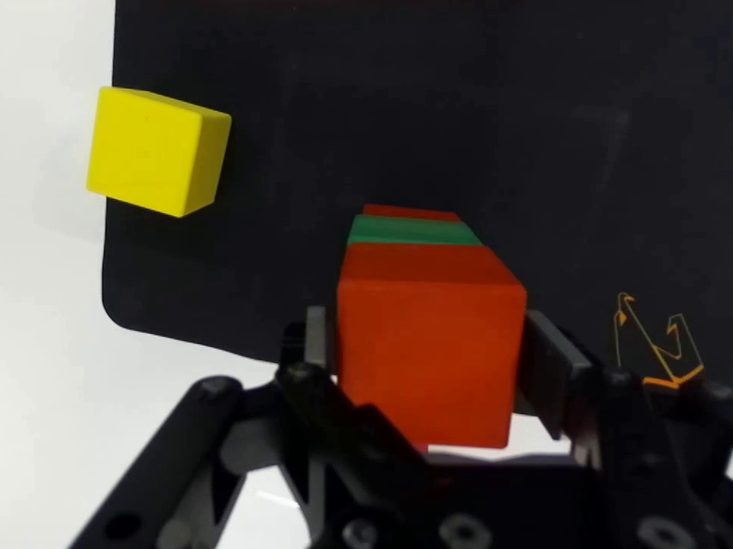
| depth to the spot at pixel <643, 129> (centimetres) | 29 |
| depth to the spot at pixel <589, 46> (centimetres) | 28 |
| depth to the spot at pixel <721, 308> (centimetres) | 31 |
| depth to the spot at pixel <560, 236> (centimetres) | 30 |
